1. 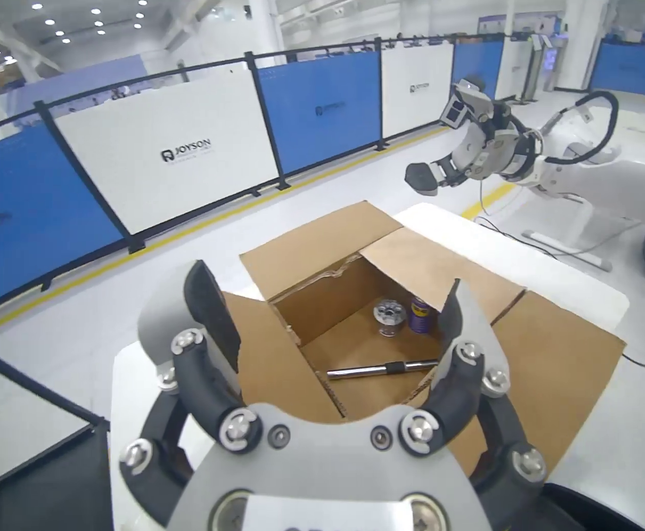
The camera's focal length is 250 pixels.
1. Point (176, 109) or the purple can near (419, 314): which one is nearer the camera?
It's the purple can near (419, 314).
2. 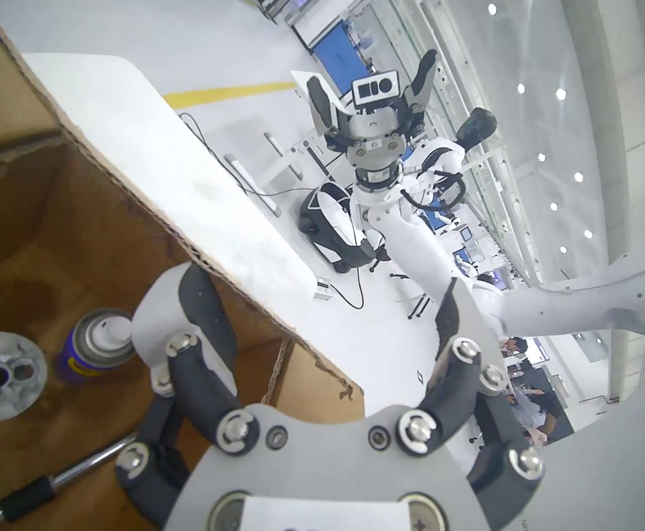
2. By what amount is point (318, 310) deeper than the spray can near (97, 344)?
Point (318, 310) is 1.44 m farther back.
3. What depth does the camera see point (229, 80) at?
Depth: 2.08 m.
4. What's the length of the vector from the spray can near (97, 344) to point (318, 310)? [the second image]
Roughly 1.47 m in a straight line.
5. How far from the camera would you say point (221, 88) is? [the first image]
Close to 1.92 m.
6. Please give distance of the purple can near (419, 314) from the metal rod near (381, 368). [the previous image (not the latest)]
About 0.12 m, straight-line.
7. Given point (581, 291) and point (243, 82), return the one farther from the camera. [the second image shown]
It would be point (243, 82).
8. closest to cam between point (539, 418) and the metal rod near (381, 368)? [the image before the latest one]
Point (539, 418), I think.
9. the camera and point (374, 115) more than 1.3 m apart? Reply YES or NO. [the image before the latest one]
YES
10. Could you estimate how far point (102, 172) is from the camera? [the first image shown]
I'd say 1.76 m.
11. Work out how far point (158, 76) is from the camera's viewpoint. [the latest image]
About 1.40 m.
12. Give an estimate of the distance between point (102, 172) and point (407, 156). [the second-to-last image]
It's about 2.86 m.
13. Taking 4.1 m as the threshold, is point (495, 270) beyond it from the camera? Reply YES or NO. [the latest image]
YES
